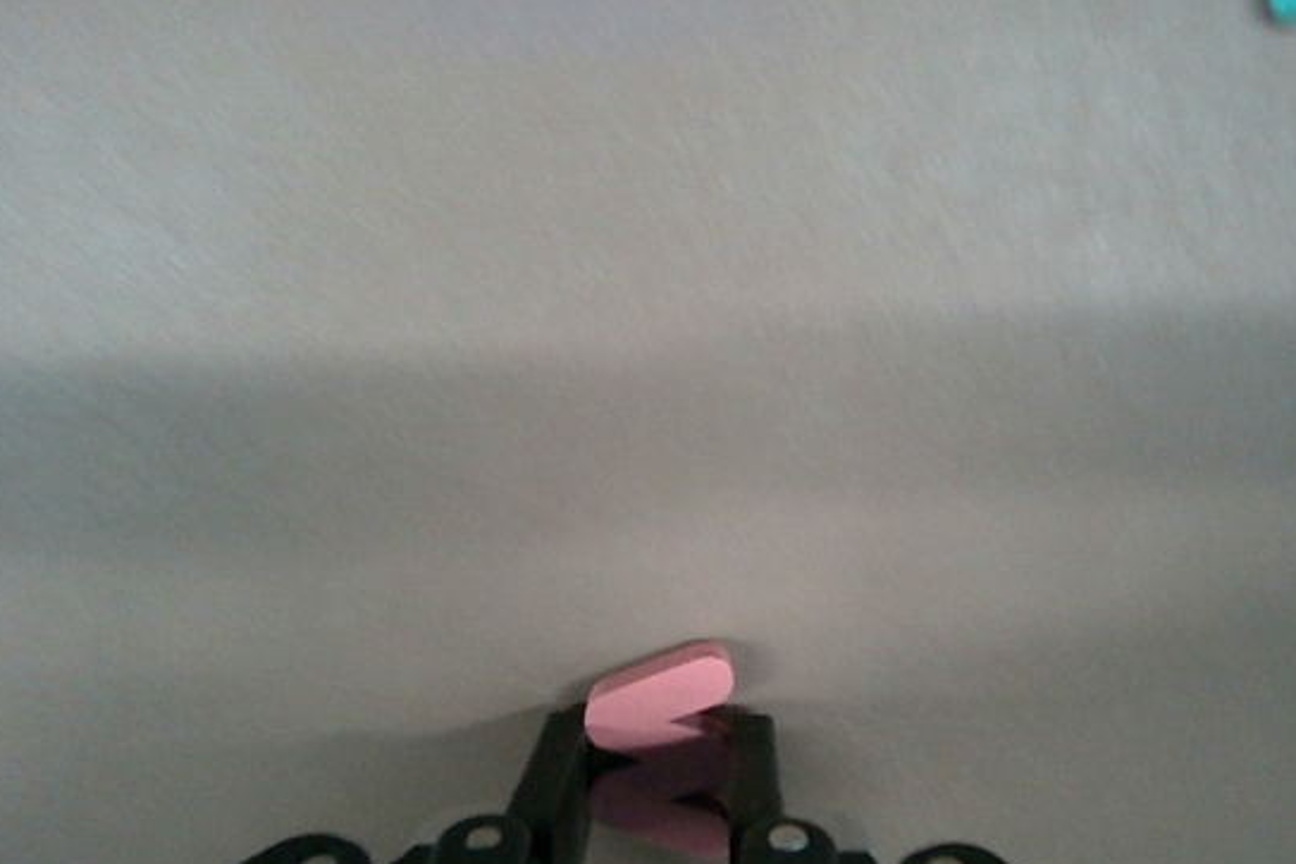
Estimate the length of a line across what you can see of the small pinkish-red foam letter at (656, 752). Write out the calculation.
Actual span ≈ 3.2 cm
Endpoints: (653, 844), (661, 656)
Apparent span = √((661 − 653)² + (844 − 656)²) = 188 px
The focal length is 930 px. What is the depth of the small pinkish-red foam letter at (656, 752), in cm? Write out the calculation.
Distance from the camera = focal length × actual span ÷ apparent span = 930 × 3.2 ÷ 188 = 15.8 cm
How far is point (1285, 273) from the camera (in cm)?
15.4
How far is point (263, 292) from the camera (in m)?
0.145
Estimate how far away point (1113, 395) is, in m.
0.156
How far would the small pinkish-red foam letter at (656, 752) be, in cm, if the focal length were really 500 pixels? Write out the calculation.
Distance from the camera = focal length × actual span ÷ apparent span = 500 × 3.2 ÷ 188 = 8.5 cm
